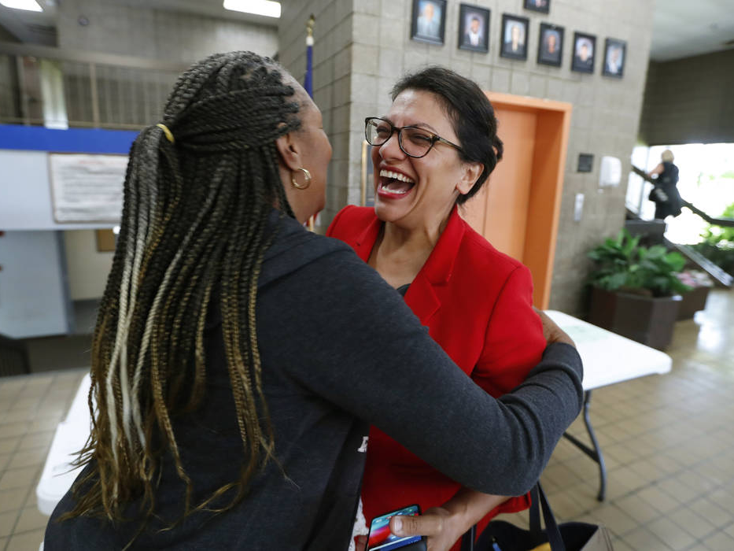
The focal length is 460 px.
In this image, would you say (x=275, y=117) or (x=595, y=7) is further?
(x=595, y=7)

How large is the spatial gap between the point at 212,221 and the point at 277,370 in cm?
23

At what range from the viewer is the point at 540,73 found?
405cm

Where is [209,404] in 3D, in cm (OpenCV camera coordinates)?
(-23, 19, 66)

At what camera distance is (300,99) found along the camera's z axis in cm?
77

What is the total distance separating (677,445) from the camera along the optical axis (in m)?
2.94

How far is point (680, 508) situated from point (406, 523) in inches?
92.3

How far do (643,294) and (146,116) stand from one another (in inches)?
310

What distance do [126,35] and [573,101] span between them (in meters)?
7.70

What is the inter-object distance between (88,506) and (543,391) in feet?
2.57

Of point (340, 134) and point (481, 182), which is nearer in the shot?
point (481, 182)

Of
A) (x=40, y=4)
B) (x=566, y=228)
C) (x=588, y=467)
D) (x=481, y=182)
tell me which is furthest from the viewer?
(x=40, y=4)

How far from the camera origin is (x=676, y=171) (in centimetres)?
666

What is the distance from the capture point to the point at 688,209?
25.8 ft

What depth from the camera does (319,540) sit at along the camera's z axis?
0.75m

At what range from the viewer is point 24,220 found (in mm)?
3883

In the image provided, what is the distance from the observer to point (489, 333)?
1003mm

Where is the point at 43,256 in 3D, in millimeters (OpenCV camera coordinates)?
(-4608, -276, 6523)

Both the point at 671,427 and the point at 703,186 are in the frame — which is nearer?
the point at 671,427

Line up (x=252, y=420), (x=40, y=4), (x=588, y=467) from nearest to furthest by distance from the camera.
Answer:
(x=252, y=420), (x=588, y=467), (x=40, y=4)

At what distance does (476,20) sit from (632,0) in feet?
6.19

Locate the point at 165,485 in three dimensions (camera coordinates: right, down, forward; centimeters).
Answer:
(-31, 32, 70)

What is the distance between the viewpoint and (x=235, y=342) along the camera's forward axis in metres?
0.61
